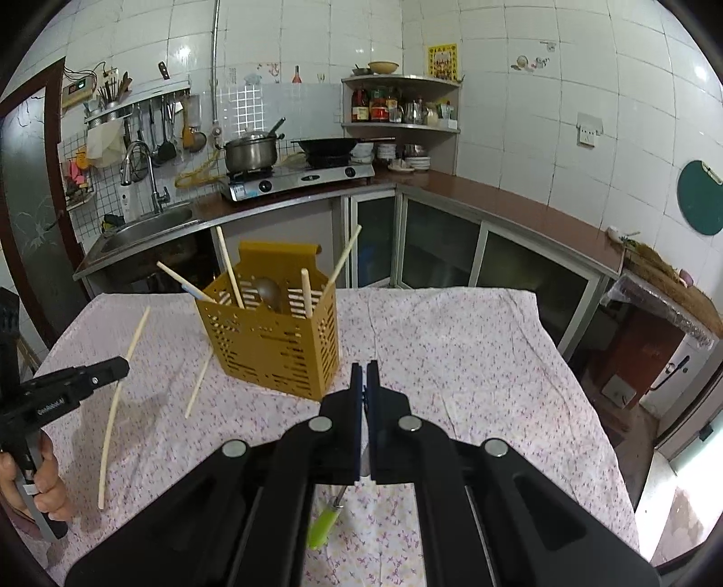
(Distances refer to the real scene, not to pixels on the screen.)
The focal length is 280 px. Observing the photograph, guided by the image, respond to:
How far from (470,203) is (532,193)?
0.562 m

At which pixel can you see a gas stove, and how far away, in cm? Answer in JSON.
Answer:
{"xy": [298, 179], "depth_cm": 109.6}

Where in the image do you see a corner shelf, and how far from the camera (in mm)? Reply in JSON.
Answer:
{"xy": [402, 104], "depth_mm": 1497}

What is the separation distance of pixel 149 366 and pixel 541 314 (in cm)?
122.0

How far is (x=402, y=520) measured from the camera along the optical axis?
19.9cm

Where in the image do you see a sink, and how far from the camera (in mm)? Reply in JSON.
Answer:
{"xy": [149, 226], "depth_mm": 905}

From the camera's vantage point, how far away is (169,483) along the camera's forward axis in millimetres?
201

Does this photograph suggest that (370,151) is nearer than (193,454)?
No

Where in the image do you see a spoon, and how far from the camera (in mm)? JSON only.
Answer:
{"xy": [269, 291], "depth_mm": 328}

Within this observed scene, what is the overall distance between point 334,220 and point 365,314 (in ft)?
3.081

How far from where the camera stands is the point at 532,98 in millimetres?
991

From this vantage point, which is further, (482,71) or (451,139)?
(451,139)

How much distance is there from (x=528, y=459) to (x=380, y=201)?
4.224 ft

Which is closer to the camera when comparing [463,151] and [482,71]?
[482,71]

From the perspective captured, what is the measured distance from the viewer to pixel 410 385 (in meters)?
0.340

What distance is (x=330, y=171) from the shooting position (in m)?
1.177

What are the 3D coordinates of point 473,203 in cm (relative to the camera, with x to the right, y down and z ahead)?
(47.0, -39.3, 106.3)

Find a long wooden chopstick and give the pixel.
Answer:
(110,422)

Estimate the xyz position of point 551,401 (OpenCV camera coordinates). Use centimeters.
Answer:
(25.9, 14.3, 29.6)

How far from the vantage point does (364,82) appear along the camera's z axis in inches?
54.12

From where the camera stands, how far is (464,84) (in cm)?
126.8

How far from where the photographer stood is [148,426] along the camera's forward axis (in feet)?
0.843

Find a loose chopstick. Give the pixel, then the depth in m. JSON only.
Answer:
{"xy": [199, 384], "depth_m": 0.325}
